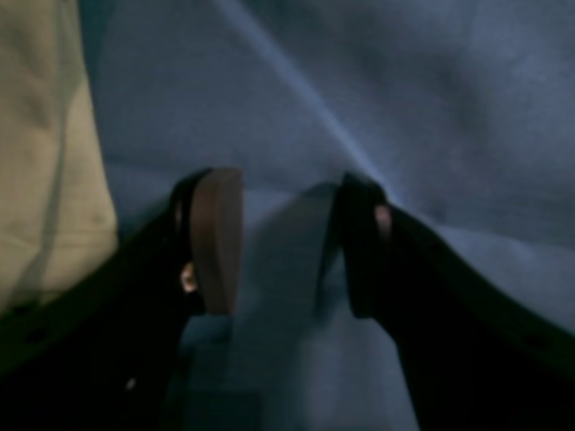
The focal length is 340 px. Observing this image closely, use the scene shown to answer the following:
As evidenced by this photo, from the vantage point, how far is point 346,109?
11.8 centimetres

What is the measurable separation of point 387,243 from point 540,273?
77 mm

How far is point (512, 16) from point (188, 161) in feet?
0.386

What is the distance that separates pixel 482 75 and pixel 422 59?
2.0cm

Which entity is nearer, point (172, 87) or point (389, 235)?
point (389, 235)

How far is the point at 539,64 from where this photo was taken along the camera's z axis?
0.360 feet

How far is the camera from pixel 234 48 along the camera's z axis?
4.51 inches

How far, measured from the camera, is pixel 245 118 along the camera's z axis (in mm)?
118

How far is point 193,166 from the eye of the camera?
12.2cm

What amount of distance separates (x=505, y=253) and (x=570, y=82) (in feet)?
0.199

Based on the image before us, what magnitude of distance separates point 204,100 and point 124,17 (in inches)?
1.50

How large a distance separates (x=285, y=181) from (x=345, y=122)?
3.0 cm

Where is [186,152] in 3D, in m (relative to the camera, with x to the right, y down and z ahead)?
(-0.036, -0.023, 0.121)

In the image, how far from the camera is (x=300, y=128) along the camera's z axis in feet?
0.387

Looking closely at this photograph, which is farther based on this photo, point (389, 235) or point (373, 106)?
point (373, 106)

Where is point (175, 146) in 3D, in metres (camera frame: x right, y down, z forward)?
(-0.040, -0.025, 0.121)

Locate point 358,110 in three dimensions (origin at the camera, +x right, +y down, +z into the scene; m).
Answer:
(0.025, -0.037, 0.118)

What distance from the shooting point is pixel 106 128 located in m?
0.119

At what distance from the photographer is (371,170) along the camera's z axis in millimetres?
121

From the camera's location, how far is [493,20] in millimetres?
108
